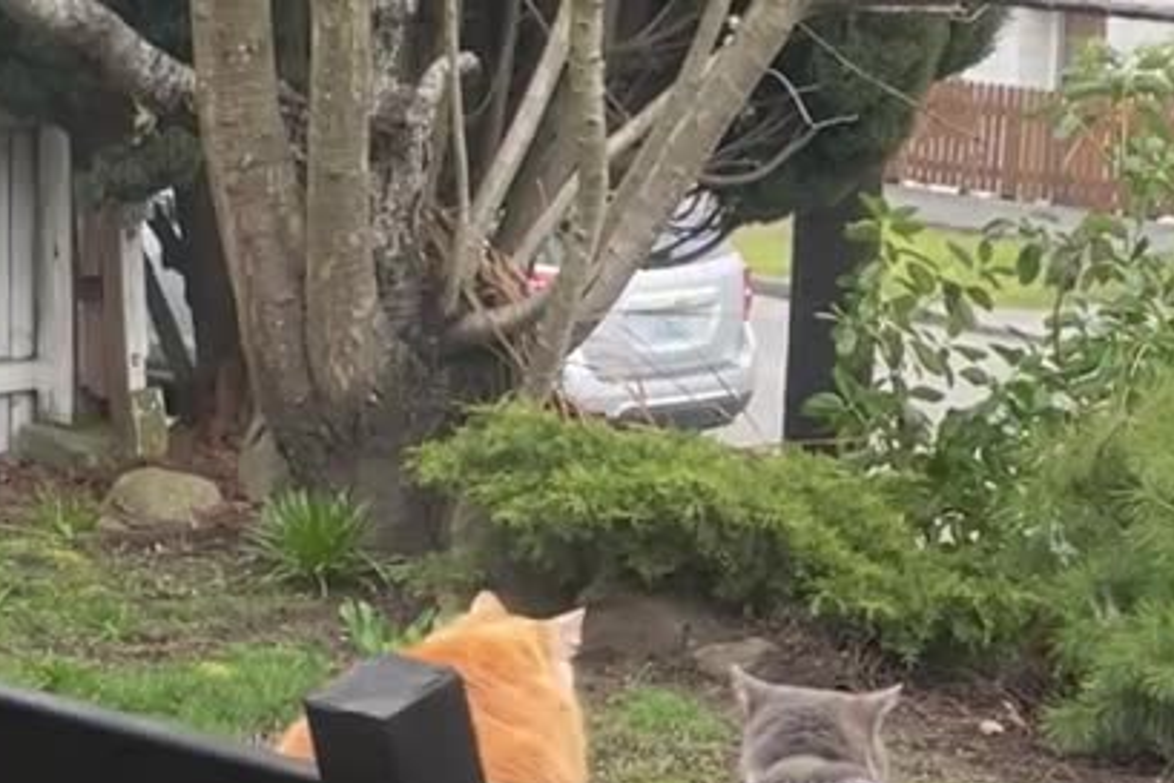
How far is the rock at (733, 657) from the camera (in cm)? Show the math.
Opposite edges: (694, 662), (776, 648)
True size ≈ 19.1 cm
Size in pixels = √((776 - 694)² + (662 - 648)²) = 83 px
Focal length ≈ 2820 px
Depth = focal length × true size / size in pixels = 2820 × 19.1 / 83 = 648.9 cm
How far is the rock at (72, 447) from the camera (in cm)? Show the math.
Opposite edges: (13, 442), (118, 457)
True size ≈ 37.0 cm
Size in pixels = √((118 - 13)² + (457 - 442)²) = 106 px
Depth = focal length × true size / size in pixels = 2820 × 37.0 / 106 = 984.3 cm
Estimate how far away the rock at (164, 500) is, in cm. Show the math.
Opposite edges: (105, 497), (224, 499)
True size ≈ 36.9 cm
Size in pixels = √((224 - 105)² + (499 - 497)²) = 119 px
Depth = focal length × true size / size in pixels = 2820 × 36.9 / 119 = 874.4 cm
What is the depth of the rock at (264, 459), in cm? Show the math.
Opposite edges: (253, 419), (283, 489)
True size ≈ 24.0 cm
Size in pixels = √((283 - 253)² + (489 - 419)²) = 76 px
Depth = focal length × true size / size in pixels = 2820 × 24.0 / 76 = 890.5 cm
